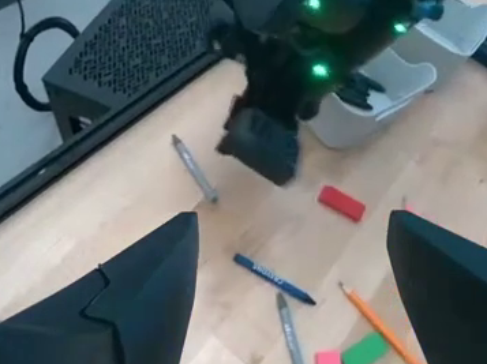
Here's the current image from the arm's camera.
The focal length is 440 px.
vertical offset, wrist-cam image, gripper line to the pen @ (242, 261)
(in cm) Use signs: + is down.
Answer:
18.0
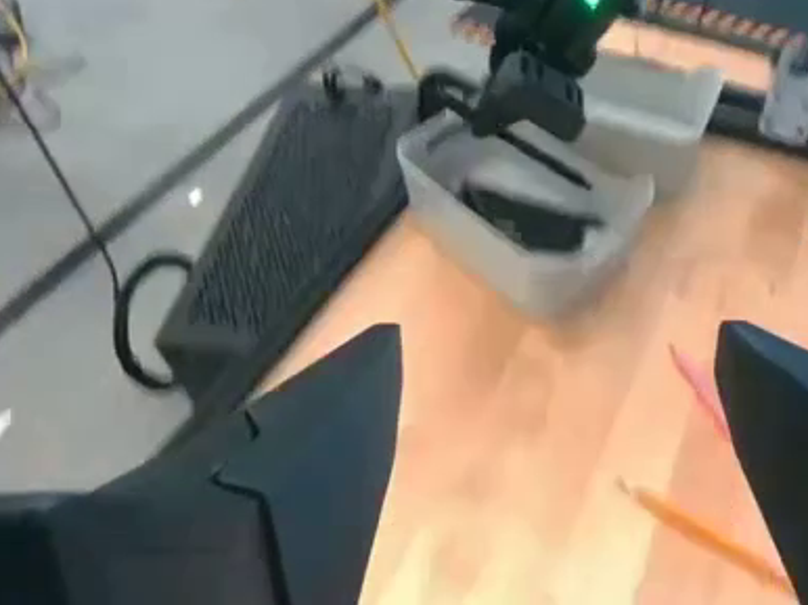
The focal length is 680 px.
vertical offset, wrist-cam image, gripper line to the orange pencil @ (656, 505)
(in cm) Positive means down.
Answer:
26.7
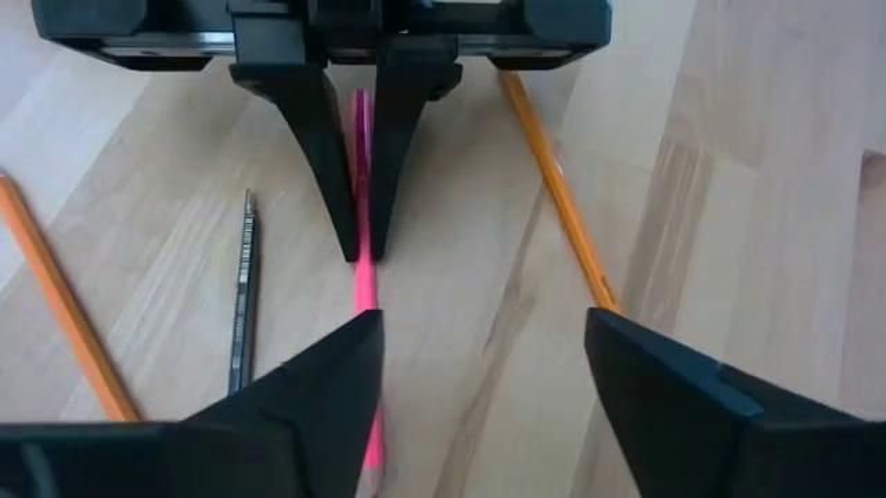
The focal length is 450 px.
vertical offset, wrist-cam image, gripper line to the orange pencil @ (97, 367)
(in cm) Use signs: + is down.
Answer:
4.1
